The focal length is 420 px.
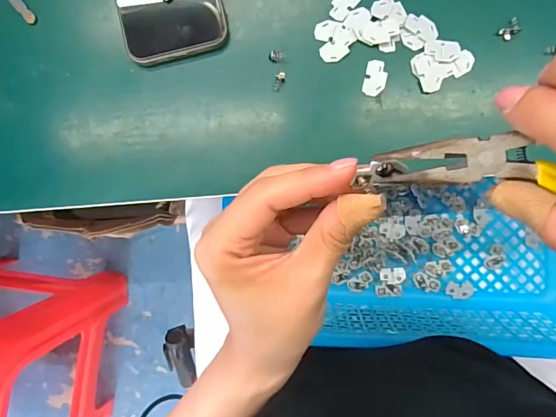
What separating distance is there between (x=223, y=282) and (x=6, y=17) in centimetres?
29.0

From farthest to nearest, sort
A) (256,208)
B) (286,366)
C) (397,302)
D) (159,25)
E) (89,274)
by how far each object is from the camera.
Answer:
(89,274)
(397,302)
(159,25)
(286,366)
(256,208)

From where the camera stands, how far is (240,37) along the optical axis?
12.41 inches

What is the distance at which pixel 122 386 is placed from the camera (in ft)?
3.453

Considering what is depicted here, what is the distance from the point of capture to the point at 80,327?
0.860 m

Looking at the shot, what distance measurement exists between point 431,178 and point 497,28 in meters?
0.210

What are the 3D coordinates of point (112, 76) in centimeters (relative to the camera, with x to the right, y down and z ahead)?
(-12.8, -10.3, 31.8)

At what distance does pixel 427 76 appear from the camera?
0.308 meters

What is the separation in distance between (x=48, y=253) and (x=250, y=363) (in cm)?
99.1

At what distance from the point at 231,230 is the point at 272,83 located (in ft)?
0.530

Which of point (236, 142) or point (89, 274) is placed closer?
point (236, 142)

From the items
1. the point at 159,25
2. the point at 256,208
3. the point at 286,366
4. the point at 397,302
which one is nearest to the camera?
the point at 256,208

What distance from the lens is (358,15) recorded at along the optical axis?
31.1cm

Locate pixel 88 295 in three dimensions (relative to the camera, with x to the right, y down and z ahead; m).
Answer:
(-0.413, 0.185, 0.924)

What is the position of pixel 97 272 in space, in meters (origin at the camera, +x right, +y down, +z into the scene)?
(-0.447, 0.155, 1.047)

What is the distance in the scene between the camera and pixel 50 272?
1.035m

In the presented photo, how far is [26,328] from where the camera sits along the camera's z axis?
709mm

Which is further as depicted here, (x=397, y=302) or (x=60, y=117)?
(x=397, y=302)

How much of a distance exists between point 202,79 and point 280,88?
6.1cm

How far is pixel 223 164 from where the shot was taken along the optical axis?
0.318 metres

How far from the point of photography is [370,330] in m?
0.382

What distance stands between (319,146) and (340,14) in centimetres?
10.2

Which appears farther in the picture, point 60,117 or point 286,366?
point 60,117
